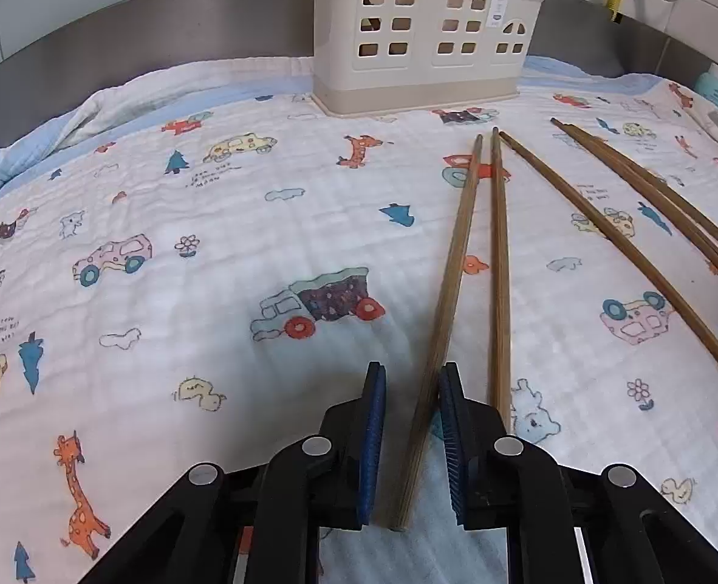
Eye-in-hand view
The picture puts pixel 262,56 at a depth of 30.0 cm.
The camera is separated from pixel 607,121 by 29.1 cm.
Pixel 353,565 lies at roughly 9.2 cm from the camera.
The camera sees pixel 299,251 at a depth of 17.0 cm.
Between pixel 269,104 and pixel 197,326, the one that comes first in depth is pixel 197,326.
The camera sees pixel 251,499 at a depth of 7.0 cm.
